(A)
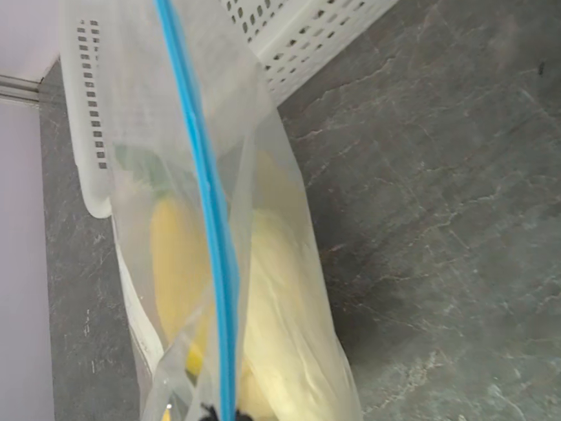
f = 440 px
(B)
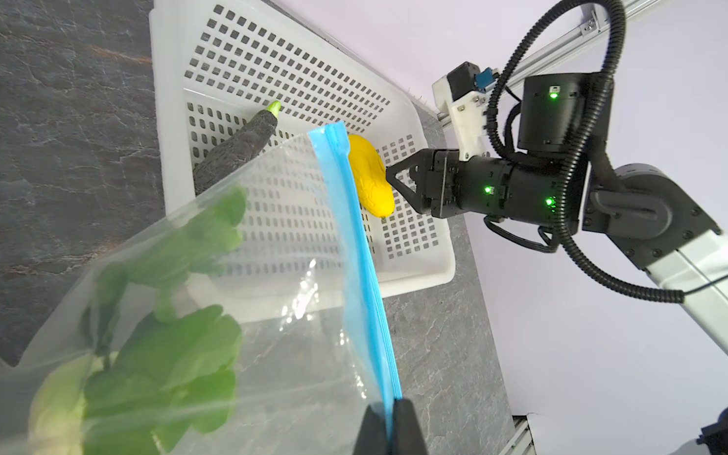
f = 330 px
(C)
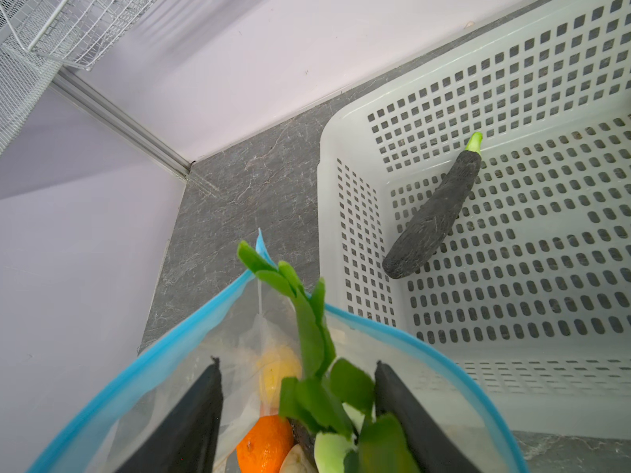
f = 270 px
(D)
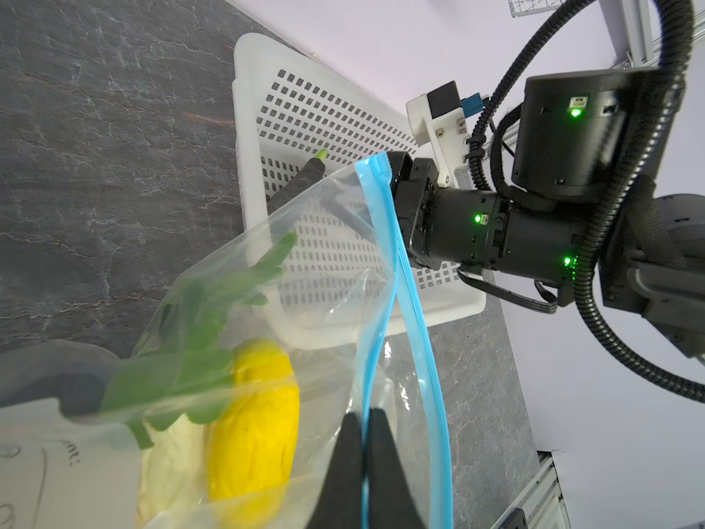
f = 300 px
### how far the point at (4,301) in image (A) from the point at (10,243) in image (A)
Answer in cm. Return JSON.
{"answer_cm": 9.5}

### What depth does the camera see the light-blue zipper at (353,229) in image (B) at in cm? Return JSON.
{"answer_cm": 11.0}

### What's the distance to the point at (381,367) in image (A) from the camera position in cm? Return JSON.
{"answer_cm": 28.8}

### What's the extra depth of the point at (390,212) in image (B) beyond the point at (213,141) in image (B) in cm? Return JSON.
{"answer_cm": 12.6}

